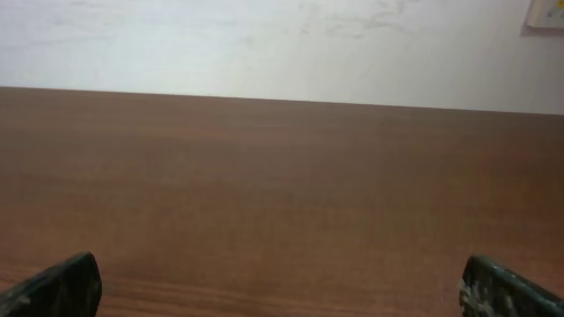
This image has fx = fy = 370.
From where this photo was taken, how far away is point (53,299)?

approximately 3.0 inches

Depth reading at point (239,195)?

approximately 15.8 inches

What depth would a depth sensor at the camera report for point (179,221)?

approximately 14.3 inches

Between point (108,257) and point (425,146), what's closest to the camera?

point (108,257)

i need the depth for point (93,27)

approximately 23.0 inches

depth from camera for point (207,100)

approximately 24.4 inches

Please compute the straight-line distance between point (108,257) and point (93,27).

approximately 16.8 inches

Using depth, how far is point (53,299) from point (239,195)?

approximately 12.8 inches

